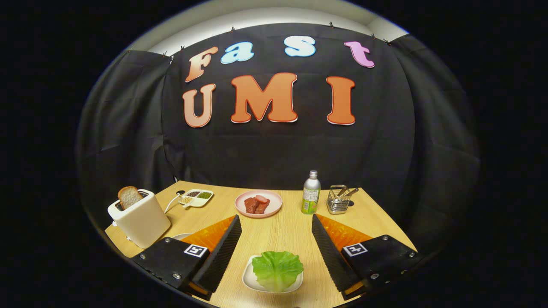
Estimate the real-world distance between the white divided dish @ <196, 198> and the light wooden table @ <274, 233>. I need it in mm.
411

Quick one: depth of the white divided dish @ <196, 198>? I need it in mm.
554

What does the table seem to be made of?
The table seems to be made of light-coloured wood.

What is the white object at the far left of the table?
It is a toaster with a slice of bread sticking out of the top.

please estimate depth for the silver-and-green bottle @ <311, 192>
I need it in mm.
436

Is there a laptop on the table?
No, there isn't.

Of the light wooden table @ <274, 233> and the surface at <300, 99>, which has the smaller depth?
light wooden table @ <274, 233>

